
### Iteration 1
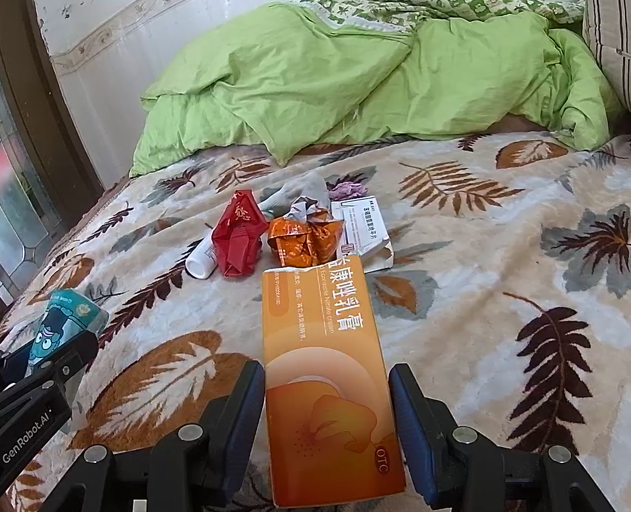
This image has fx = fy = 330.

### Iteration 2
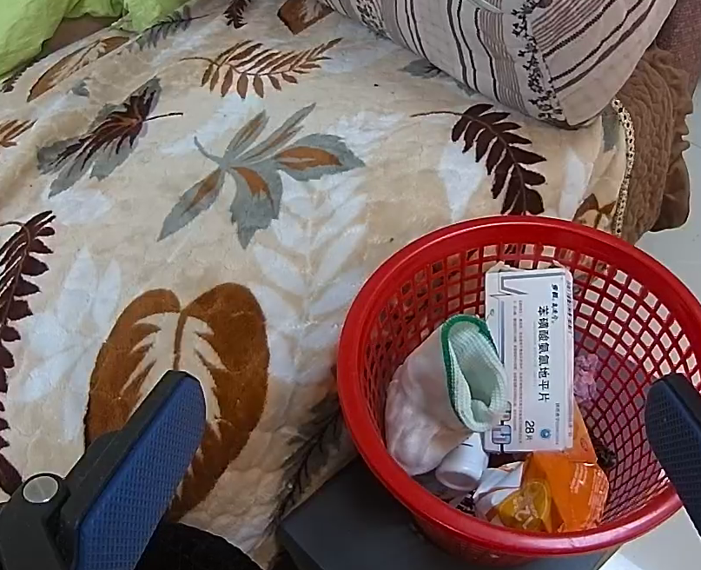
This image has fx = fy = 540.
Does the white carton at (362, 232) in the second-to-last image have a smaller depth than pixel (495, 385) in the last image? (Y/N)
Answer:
N.
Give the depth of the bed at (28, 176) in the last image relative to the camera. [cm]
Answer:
42.0 cm.
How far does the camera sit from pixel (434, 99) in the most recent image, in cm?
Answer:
43.9 cm.
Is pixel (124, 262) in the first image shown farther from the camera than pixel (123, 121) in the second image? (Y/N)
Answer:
N.
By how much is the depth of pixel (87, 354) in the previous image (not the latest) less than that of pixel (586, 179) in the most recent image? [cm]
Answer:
24.7 cm.
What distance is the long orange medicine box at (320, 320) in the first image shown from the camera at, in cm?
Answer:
12.9 cm.
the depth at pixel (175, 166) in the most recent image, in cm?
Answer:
40.9 cm.
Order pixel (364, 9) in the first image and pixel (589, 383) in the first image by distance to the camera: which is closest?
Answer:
Pixel (589, 383) in the first image.
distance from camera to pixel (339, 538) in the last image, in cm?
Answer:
36.3 cm.
